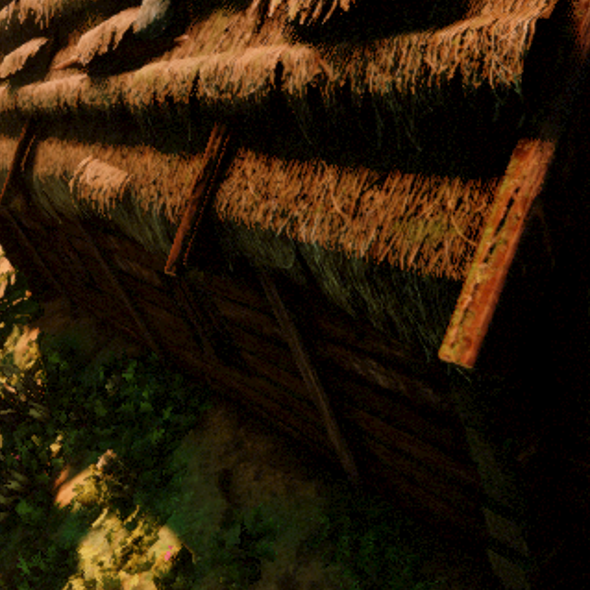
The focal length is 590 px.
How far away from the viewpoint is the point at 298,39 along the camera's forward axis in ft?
11.0

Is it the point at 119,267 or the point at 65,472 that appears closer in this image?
the point at 119,267

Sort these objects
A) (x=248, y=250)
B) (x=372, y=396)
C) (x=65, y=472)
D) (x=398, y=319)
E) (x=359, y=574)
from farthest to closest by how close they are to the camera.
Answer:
1. (x=65, y=472)
2. (x=359, y=574)
3. (x=372, y=396)
4. (x=248, y=250)
5. (x=398, y=319)

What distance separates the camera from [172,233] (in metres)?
4.29

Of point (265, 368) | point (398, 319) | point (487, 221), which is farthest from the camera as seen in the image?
point (265, 368)

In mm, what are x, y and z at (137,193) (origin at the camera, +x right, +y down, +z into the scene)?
(-1238, -790, 4600)

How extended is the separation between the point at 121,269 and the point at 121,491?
2.81 metres

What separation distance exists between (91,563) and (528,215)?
6.62 m

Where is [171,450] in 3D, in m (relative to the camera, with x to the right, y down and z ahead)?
(-1.61, 2.02, 7.51)

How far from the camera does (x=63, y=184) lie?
5.85 m

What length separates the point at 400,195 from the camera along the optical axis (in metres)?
2.75

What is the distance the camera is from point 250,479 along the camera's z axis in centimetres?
656

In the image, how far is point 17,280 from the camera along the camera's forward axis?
1028cm

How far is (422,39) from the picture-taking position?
259cm

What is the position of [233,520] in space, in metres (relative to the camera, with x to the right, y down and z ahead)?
(-0.65, 2.39, 6.14)

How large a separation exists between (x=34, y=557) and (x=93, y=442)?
190 cm

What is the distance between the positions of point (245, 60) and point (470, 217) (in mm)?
1809

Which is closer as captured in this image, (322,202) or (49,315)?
(322,202)

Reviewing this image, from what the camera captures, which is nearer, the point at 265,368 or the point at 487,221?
the point at 487,221

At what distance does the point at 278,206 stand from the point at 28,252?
33.9 feet

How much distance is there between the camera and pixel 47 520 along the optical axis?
26.2 feet

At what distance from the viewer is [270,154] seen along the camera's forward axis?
137 inches

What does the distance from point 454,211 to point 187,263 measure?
1.79 metres
